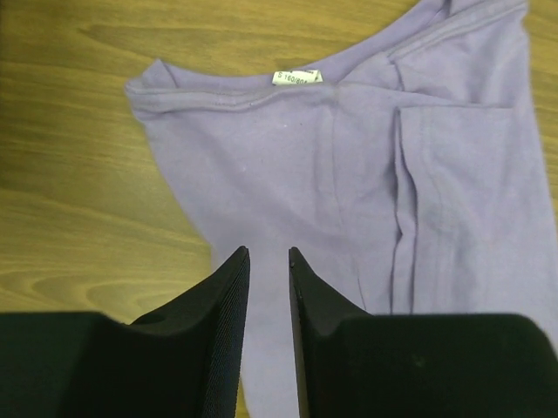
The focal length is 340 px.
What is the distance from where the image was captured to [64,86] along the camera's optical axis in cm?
21.1

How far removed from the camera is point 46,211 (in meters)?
0.219

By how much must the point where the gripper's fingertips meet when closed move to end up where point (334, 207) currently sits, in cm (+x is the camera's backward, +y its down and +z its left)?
(-7.2, -2.0, -4.0)

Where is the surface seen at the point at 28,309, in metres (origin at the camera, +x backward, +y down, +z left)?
(-0.227, 0.064, 0.170)

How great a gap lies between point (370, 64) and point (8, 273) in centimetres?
27.1

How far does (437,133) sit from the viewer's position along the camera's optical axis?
0.708ft

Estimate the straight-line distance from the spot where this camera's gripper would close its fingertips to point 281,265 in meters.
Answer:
0.078

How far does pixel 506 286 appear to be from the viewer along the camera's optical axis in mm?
227

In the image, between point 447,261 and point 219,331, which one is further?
point 447,261

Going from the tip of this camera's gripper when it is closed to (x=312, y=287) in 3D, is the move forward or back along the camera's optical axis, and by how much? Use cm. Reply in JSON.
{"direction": "back", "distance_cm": 5.1}

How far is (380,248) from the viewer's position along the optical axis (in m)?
0.224

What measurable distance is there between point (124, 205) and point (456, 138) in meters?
0.218

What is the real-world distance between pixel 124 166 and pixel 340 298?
0.589 ft

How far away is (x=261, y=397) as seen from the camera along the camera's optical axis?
235 millimetres

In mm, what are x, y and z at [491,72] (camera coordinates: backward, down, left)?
(-213, -89, -132)

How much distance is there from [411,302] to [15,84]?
0.953ft

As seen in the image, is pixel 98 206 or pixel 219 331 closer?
pixel 219 331

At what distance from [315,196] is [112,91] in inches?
5.66

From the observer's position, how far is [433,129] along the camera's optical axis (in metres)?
0.215

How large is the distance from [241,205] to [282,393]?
13.3 centimetres

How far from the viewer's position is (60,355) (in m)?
0.032

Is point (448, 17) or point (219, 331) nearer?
point (219, 331)

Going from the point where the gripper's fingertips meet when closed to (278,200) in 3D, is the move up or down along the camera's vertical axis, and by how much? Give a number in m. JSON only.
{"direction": "up", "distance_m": 0.025}

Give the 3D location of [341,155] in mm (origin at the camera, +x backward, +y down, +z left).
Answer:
(-217, -37, -38)

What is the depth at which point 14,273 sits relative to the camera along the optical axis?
8.81 inches
